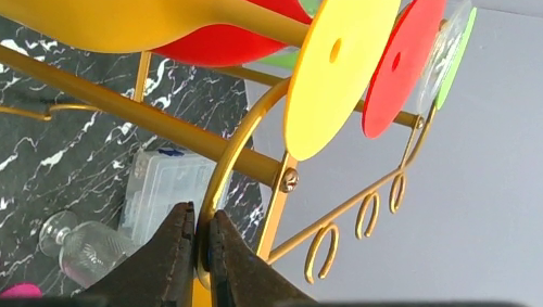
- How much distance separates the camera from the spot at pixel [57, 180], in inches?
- Its depth is about 19.5 inches.
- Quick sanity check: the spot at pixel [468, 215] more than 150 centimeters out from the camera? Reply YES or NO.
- NO
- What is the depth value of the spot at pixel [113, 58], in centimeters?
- It's 51.4 centimeters away.
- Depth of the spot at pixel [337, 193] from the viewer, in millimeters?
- Maybe 881 millimeters.
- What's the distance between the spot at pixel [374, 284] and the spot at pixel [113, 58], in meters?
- I get 0.746 meters.
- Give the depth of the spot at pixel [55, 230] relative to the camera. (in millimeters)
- Its depth is about 512 millimeters.
